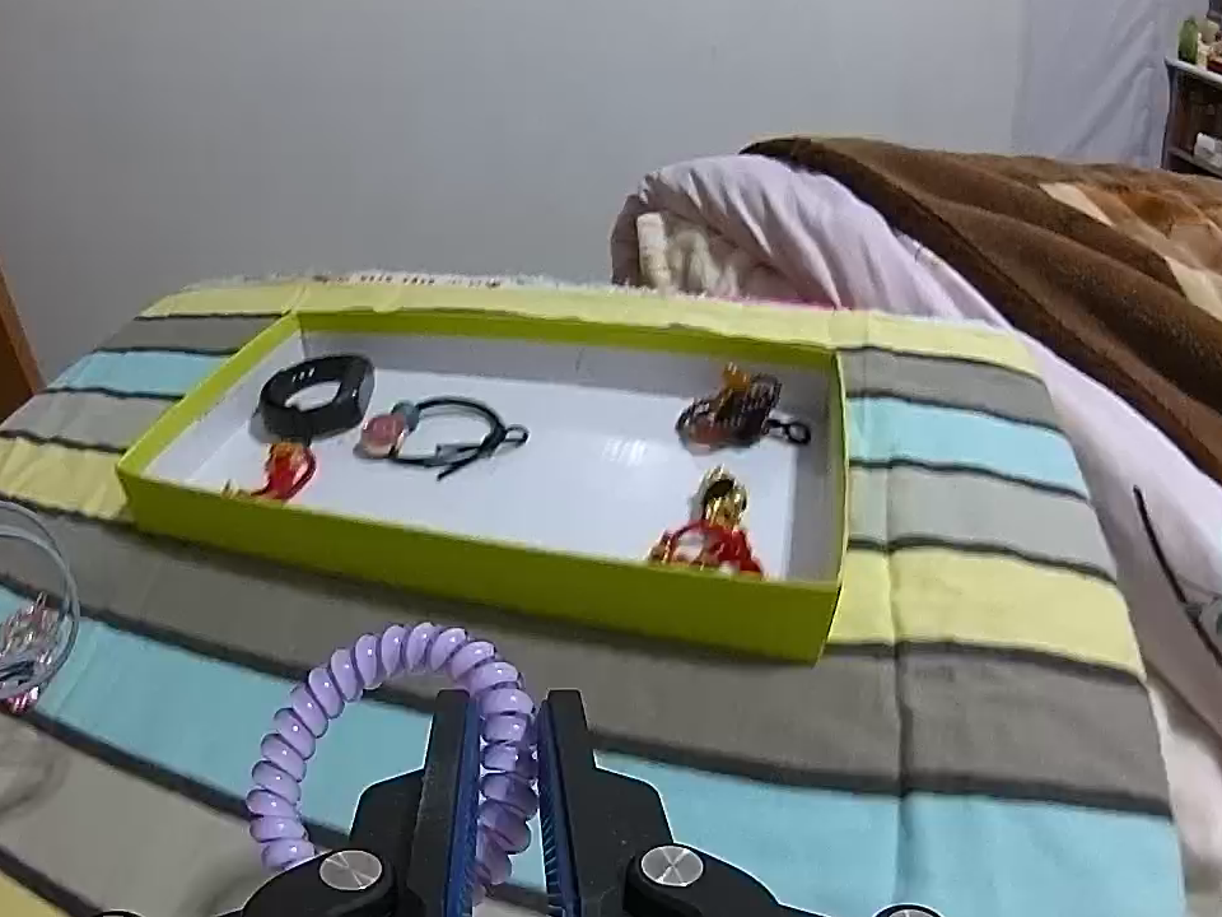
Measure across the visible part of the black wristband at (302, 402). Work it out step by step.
Real size ~ 5.4 cm
Edge pixels: (260, 414), (371, 383)
Size in pixels = sqrt((371 - 260)**2 + (414 - 383)**2) = 115 px
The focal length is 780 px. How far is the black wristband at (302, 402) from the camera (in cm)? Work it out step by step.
Depth = focal length * real size / size in pixels = 780 * 5.4 / 115 = 36.6 cm
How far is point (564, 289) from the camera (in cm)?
45.2
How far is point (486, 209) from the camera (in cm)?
130.8
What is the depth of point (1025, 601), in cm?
22.8
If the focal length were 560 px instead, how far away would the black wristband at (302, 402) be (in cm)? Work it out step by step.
Depth = focal length * real size / size in pixels = 560 * 5.4 / 115 = 26.3 cm
